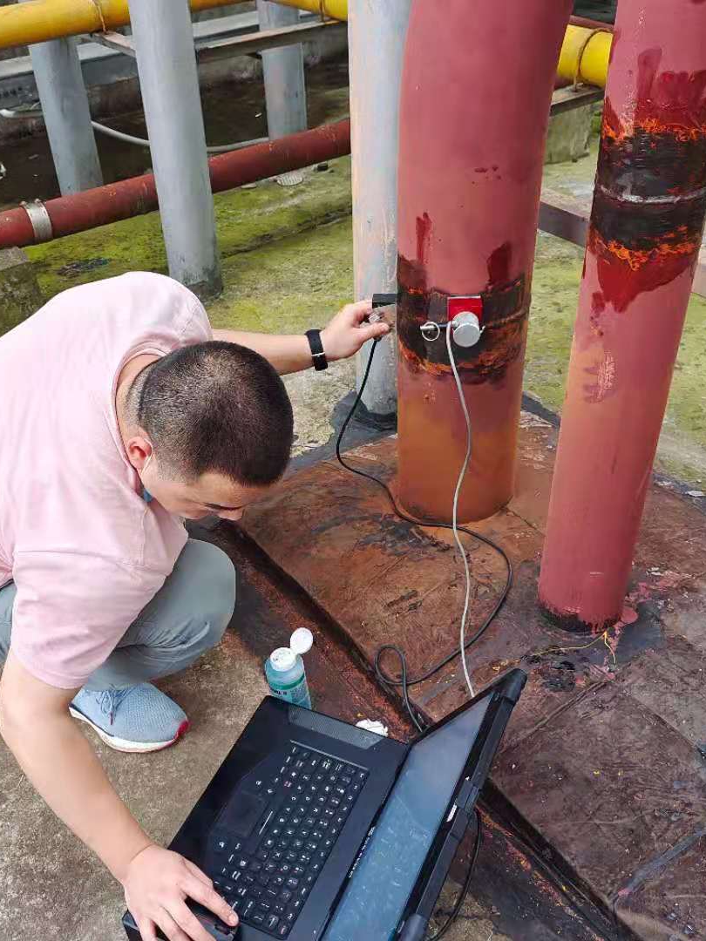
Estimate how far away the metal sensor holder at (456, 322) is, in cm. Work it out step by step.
Edge pixels: (419, 328), (483, 328)
Actual size ≈ 12.4 cm
Size in pixels = 483 - 419 = 64 px
Focal length ≈ 880 px
Depth = focal length × actual size / size in pixels = 880 × 12.4 / 64 = 170.5 cm
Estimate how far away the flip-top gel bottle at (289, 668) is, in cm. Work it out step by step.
Edge pixels: (302, 627), (299, 707)
Actual size ≈ 15.1 cm
Size in pixels = √((302 - 299)² + (707 - 627)²) = 80 px
Depth = focal length × actual size / size in pixels = 880 × 15.1 / 80 = 166.1 cm
